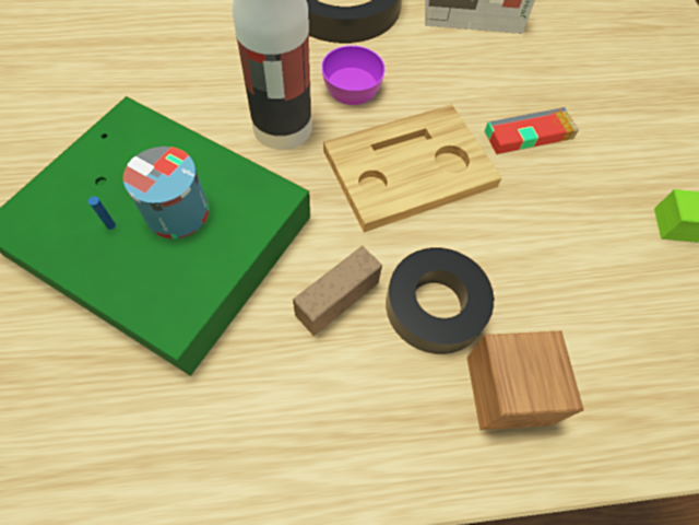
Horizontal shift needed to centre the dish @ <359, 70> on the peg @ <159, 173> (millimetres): 184 millimeters
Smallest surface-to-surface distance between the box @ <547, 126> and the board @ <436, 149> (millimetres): 14 millimeters
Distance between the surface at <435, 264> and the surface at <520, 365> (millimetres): 84 millimeters
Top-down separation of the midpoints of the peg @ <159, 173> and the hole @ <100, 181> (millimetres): 56 millimeters
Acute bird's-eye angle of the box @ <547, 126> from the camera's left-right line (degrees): 16 degrees
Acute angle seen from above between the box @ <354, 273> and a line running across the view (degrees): 42 degrees
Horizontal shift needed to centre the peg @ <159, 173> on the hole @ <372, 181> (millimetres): 132 millimeters
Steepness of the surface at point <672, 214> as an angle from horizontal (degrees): 90 degrees
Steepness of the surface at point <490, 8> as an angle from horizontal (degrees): 90 degrees
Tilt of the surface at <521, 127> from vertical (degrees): 90 degrees
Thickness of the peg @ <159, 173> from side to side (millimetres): 39 millimeters
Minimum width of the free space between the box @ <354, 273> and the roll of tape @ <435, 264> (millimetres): 7 millimeters
